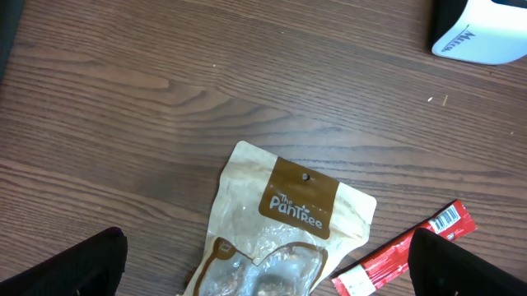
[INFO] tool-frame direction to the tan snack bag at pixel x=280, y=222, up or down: down
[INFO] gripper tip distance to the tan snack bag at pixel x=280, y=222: 153 mm
